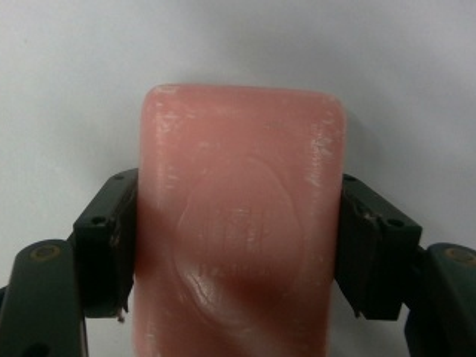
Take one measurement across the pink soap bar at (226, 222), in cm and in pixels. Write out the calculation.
Physical span ≈ 4.5 cm
Edges: (139, 219), (336, 227)
Span in the image = sqrt((336 - 139)^2 + (227 - 219)^2) = 197 px
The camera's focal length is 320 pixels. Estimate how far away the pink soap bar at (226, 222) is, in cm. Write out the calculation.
Depth = focal length * physical span / span in the image = 320 * 4.5 / 197 = 7.3 cm
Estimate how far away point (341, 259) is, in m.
0.07
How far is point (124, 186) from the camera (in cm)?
8.1
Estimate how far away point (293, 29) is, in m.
0.11
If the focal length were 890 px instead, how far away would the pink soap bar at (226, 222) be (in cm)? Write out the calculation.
Depth = focal length * physical span / span in the image = 890 * 4.5 / 197 = 20.3 cm
